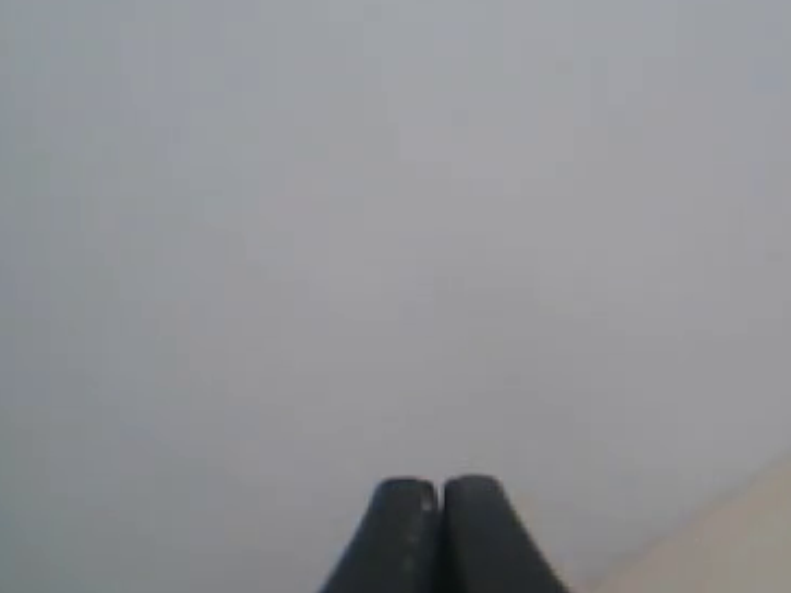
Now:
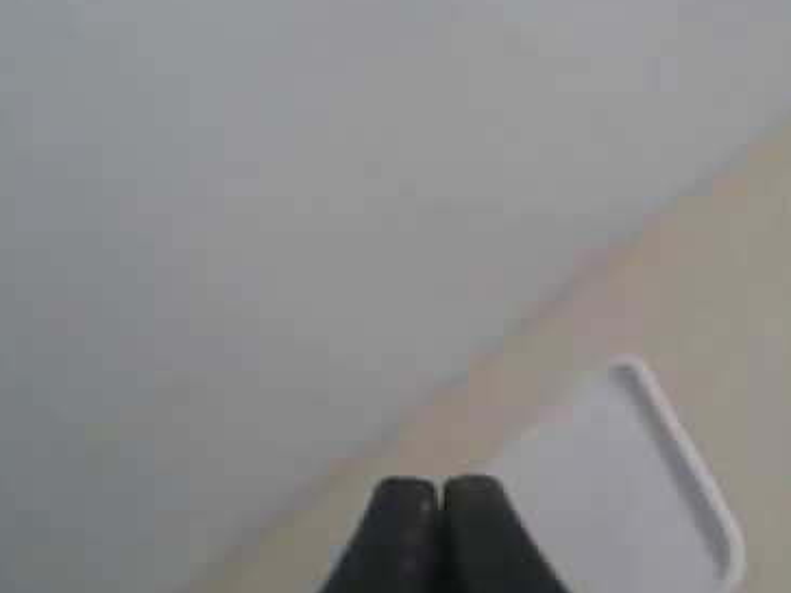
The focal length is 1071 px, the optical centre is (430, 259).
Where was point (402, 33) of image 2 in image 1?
[441, 305]
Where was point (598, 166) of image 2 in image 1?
[596, 469]
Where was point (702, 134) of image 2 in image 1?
[698, 460]
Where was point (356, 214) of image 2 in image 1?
[366, 462]
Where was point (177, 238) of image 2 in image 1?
[201, 448]
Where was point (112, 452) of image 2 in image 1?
out of view
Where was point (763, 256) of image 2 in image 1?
[732, 578]
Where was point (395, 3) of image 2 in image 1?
[441, 277]
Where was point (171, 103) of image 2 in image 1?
[230, 322]
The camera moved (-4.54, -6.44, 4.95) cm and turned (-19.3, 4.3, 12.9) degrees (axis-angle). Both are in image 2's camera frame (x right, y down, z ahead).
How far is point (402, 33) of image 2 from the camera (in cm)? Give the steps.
Same point in image 1: (441, 305)
Lens distortion: small
With the camera's turn undone = (441, 305) rotated by (19.3, -4.3, -12.9) degrees = (328, -57)
Parallax in y = -57 - 33 = -90 px
Pixels from centre = -57 - 259 = -316 px
Depth = (focal length * move down - pixels from centre * move ahead) / parallax = (1071 * (-6.44) - (-316) * 4.95) / (-90) = (-6897.24 - (-1564.2)) / (-90) = -5333.04 / (-90) = 59.3 cm
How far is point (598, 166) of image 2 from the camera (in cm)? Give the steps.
Same point in image 1: (596, 469)
Lens distortion: small
With the camera's turn undone = (596, 469) rotated by (19.3, -4.3, -12.9) degrees = (515, 74)
Parallax in y = 74 - 166 = -92 px
Pixels from centre = 74 - 259 = -185 px
Depth = (focal length * move down - pixels from centre * move ahead) / parallax = (1071 * (-6.44) - (-185) * 4.95) / (-92) = (-6897.24 - (-915.75)) / (-92) = -5981.49 / (-92) = 65.0 cm
